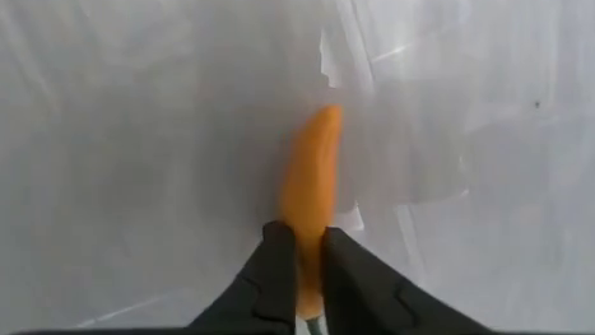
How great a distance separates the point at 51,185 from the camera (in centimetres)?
10.4

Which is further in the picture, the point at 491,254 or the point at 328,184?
the point at 491,254

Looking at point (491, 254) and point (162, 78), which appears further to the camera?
point (491, 254)

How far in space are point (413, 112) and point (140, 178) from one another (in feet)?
0.241

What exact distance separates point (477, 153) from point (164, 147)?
0.275 ft

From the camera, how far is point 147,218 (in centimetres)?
11.0

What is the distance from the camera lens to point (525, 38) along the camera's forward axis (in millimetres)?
107

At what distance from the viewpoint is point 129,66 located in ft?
0.321

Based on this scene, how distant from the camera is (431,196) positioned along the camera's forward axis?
0.386 ft

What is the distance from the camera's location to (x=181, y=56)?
98 mm

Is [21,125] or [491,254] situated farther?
[491,254]

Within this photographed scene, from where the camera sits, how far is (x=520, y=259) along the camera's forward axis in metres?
0.128

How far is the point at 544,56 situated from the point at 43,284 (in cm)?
14.9

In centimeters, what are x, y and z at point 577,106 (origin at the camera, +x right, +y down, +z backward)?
(7.5, -1.6, -11.4)

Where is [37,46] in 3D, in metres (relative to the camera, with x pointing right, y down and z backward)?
(-0.061, -0.029, -0.094)

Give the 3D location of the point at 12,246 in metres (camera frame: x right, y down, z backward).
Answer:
(-0.078, 0.022, -0.108)

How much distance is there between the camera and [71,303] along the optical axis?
11.6cm

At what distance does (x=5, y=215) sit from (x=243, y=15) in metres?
0.082

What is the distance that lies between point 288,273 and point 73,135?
6.6 cm

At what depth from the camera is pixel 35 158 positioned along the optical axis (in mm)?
102
